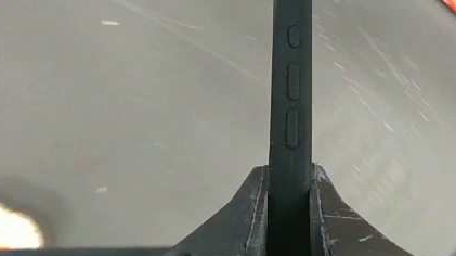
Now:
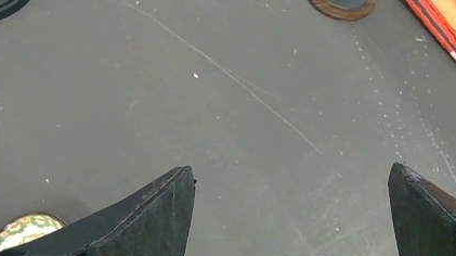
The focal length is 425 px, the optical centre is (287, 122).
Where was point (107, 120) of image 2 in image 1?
[28, 87]
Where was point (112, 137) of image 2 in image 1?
[36, 103]
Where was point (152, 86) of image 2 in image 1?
[66, 42]
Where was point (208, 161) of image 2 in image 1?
[141, 108]
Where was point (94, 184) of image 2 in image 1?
[29, 154]
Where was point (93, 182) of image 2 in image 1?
[28, 152]
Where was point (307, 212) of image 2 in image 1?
[250, 140]
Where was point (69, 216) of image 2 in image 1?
[12, 189]
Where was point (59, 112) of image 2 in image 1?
out of view
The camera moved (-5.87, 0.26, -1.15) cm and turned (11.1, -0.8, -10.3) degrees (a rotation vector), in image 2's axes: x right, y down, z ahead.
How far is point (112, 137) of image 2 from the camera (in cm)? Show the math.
Same point in image 1: (36, 103)
Lens distortion: small
With the camera's turn undone = (36, 103) rotated by (-11.1, 0.8, 10.3) degrees = (44, 141)
Shift in x = 44 − 112 = -68 px
Pixels from centre = 44 − 287 = -243 px
Depth = (focal length × move right − pixels from centre × move ahead) ÷ shift = (425 × (-5.87) − (-243) × (-1.15)) ÷ (-68) = (-2494.75 − 279.45) ÷ (-68) = -2774.2 ÷ (-68) = 40.8 cm
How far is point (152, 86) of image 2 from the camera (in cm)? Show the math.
Same point in image 1: (66, 42)
Lens distortion: small
With the camera's turn undone = (66, 42) rotated by (-11.1, 0.8, 10.3) degrees = (89, 89)
Shift in x = 89 − 152 = -63 px
Pixels from centre = 89 − 287 = -198 px
Depth = (focal length × move right − pixels from centre × move ahead) ÷ shift = (425 × (-5.87) − (-198) × (-1.15)) ÷ (-63) = (-2494.75 − 227.7) ÷ (-63) = -2722.45 ÷ (-63) = 43.2 cm
